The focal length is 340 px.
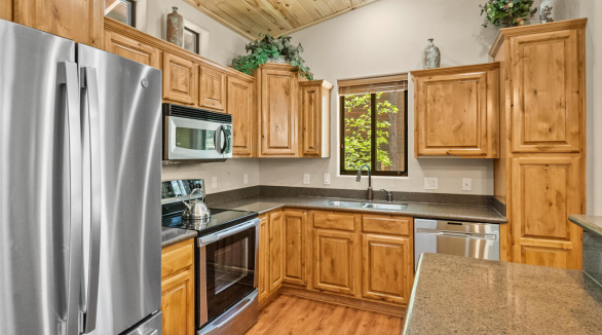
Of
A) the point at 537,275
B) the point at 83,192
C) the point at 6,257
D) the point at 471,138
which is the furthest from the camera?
the point at 471,138

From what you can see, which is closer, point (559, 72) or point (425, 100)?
point (559, 72)

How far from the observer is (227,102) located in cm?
295

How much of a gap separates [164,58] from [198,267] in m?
1.43

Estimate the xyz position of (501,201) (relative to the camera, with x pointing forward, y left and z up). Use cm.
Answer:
(274, -155, -26)

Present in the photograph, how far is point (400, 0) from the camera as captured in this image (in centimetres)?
342

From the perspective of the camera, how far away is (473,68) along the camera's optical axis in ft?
9.57

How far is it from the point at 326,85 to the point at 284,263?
1.87 metres

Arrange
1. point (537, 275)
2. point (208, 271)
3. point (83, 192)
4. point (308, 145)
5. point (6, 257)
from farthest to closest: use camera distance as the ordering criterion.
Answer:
point (308, 145)
point (208, 271)
point (537, 275)
point (83, 192)
point (6, 257)

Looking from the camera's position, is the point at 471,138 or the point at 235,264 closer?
the point at 235,264

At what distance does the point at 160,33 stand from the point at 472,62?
2754mm

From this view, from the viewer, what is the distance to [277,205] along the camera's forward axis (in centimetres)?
320

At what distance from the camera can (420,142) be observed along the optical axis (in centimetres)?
314

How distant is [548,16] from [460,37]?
2.67ft

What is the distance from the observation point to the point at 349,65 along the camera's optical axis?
11.9ft

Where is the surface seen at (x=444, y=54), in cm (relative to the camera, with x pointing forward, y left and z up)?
(327, -135, 108)

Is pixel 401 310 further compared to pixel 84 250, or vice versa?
pixel 401 310

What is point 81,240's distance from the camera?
1.15 meters

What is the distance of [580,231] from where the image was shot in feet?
7.76

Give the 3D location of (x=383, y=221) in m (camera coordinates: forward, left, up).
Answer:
(2.95, -0.69, -0.45)

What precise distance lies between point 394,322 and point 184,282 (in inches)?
71.8

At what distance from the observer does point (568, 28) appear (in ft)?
7.70

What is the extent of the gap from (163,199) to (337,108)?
2.09 metres
